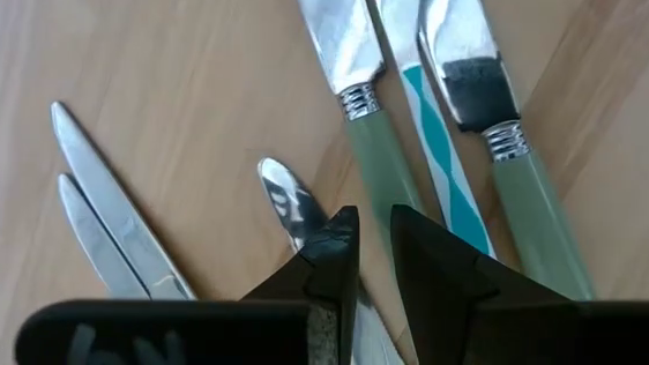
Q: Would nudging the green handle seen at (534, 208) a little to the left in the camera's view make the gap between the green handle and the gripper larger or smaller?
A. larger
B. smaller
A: B.
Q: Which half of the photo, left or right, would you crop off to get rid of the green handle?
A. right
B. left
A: A.
